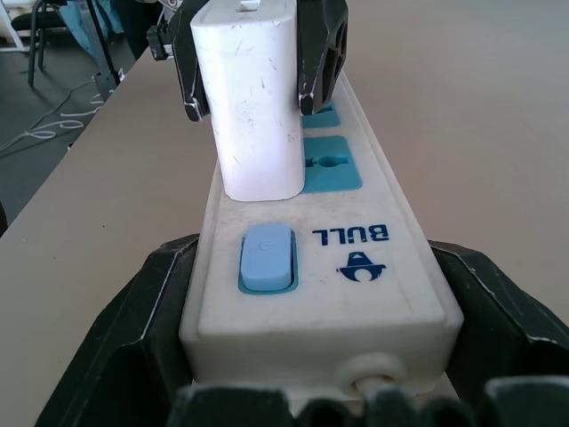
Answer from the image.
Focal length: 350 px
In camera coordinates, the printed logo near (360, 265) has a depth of 8 centimeters.
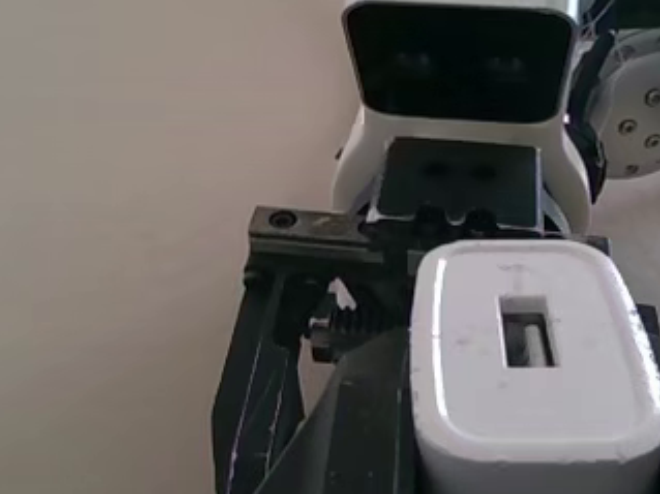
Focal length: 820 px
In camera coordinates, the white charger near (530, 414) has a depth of 7 centimeters.
